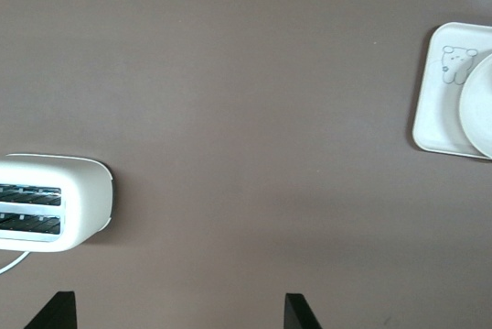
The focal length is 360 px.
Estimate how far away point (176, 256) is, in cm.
66.7
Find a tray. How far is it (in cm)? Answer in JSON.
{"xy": [436, 93], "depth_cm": 62.1}
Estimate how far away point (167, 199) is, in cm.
65.7
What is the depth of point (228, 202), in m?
0.654
